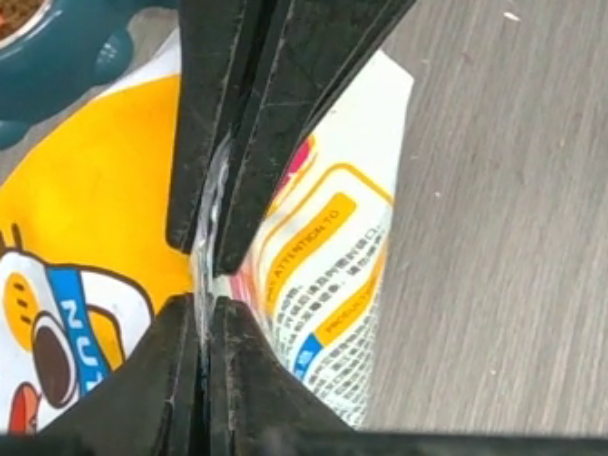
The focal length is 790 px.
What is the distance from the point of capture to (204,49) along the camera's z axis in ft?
0.395

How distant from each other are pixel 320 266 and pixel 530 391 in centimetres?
22.1

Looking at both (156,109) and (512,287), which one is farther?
(512,287)

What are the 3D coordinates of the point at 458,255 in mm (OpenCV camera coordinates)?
(76, 14, 408)

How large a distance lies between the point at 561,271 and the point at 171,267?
27.9cm

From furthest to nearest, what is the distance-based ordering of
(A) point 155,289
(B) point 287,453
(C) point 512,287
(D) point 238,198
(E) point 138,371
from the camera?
(C) point 512,287
(A) point 155,289
(D) point 238,198
(E) point 138,371
(B) point 287,453

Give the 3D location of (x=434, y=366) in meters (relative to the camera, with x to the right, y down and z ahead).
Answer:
(0.062, 0.067, 0.393)

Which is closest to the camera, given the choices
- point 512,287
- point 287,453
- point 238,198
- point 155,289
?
point 287,453

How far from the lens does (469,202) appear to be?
16.35 inches

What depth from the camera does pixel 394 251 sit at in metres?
0.409

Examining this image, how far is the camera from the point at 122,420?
8.4cm

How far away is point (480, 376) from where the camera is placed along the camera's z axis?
1.284 feet

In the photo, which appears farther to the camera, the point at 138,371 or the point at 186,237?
the point at 186,237

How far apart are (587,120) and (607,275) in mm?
82

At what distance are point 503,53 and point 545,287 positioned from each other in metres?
0.129

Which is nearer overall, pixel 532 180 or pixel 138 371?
pixel 138 371

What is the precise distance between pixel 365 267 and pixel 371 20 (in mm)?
110

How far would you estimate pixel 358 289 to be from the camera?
0.712 ft

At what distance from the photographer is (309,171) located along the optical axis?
7.92 inches

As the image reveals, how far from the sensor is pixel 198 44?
12.0 cm

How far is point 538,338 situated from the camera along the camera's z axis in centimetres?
39.6

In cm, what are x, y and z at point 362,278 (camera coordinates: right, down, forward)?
(1.5, 1.4, 21.6)

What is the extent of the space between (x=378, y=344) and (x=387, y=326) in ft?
0.034
